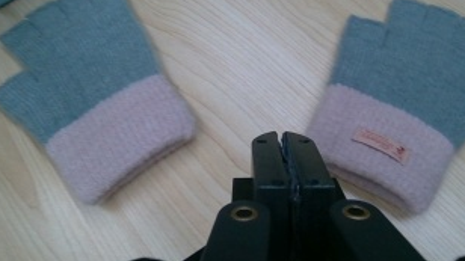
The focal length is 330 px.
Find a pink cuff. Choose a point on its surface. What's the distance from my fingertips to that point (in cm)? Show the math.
Where the fingertips would meet: at (279, 154), depth ≈ 11.2 cm
Pink cuff: at (385, 153), depth ≈ 18.6 cm
Ahead = object depth − fingertip depth = 18.6 − 11.2 = 7.4 cm
Right of the fingertips ≈ 6.6 cm
Down from the fingertips ≈ 0.3 cm
Total distance = √(ahead² + right² + down²) = √(7.4² + 6.6² + 0.3²) = 9.9 cm
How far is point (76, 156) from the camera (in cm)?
19.9
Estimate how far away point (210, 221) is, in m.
0.192
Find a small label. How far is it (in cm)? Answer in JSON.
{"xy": [366, 136], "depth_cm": 19.2}
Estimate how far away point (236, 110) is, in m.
0.218
